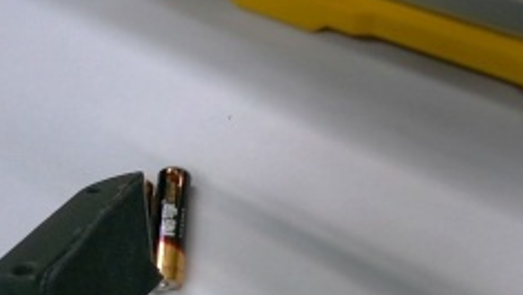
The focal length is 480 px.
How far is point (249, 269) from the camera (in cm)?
18.5
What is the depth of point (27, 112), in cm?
23.7
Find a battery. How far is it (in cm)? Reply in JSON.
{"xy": [171, 189], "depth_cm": 19.5}
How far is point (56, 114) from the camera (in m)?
0.23
